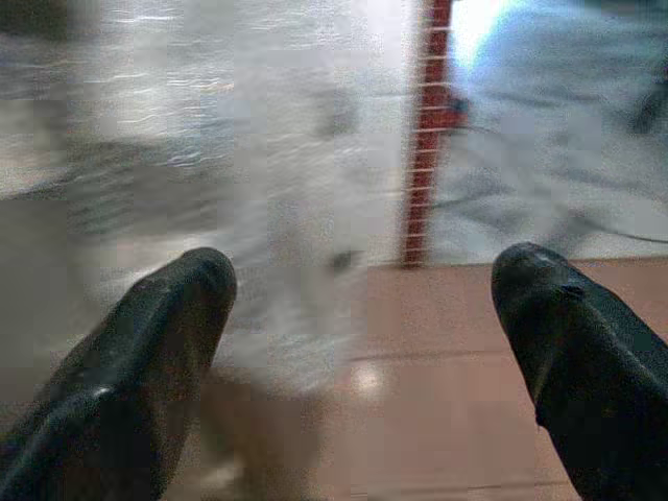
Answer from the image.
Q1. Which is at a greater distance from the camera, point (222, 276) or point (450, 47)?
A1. Point (450, 47)

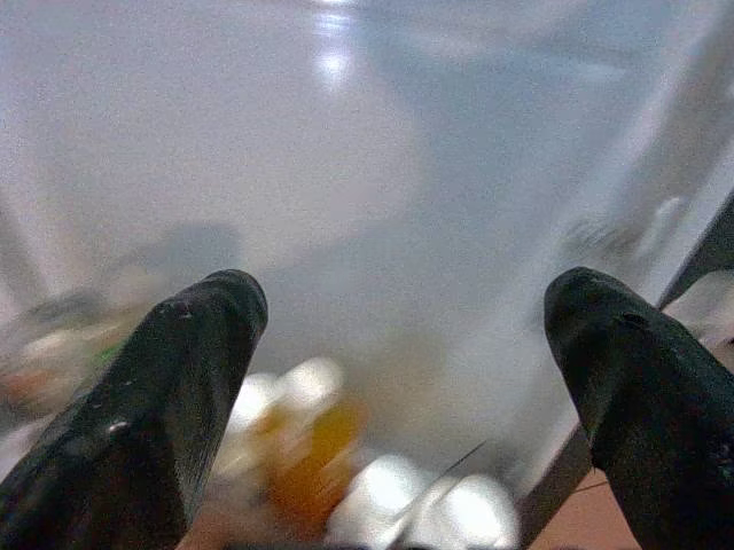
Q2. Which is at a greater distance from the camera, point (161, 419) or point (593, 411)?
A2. Point (593, 411)

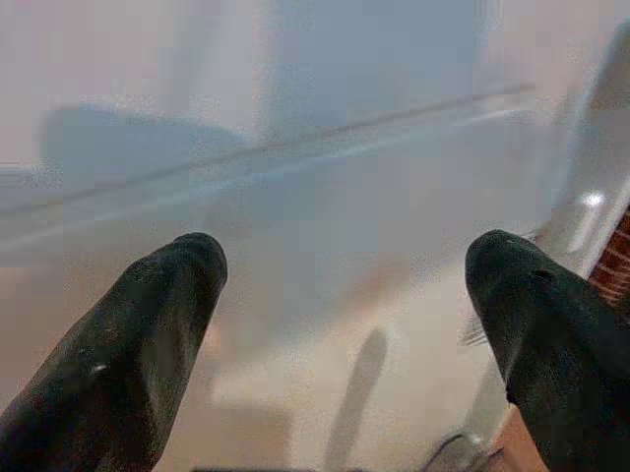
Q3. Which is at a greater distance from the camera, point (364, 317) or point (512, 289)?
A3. Point (364, 317)

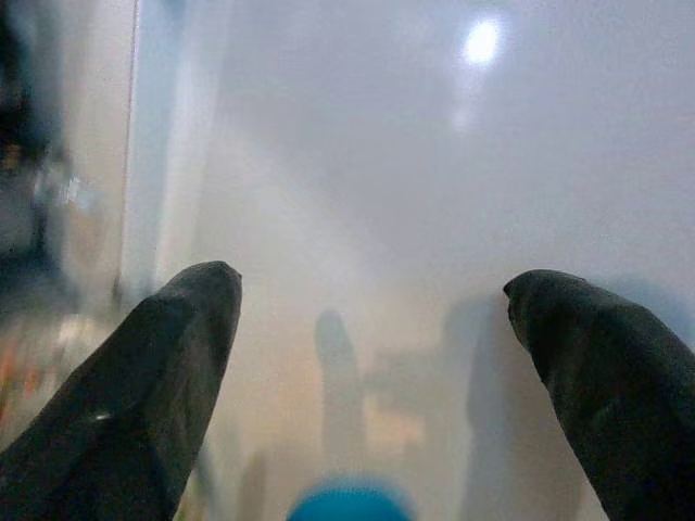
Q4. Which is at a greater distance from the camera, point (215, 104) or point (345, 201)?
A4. Point (215, 104)

